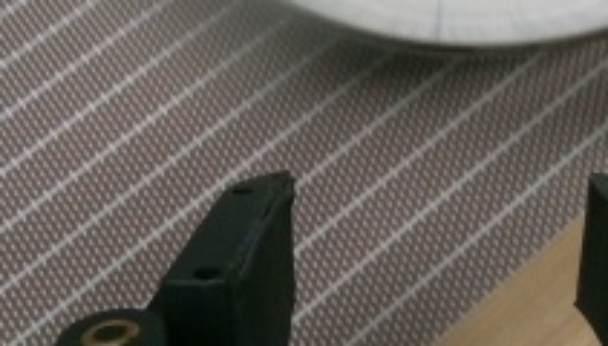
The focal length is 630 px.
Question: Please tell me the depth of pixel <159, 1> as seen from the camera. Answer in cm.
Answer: From where the picture was taken, pixel <159, 1> is about 17.6 centimeters away.

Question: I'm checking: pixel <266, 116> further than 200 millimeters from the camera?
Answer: no

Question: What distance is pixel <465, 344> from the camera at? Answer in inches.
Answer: Pixel <465, 344> sits 5.6 inches from the camera.

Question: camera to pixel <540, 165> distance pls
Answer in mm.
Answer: Seen from the camera, pixel <540, 165> lies at a depth of 151 millimeters.

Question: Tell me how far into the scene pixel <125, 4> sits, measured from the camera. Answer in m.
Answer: Pixel <125, 4> sits 0.177 meters from the camera.

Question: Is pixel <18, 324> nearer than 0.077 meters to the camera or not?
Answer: no

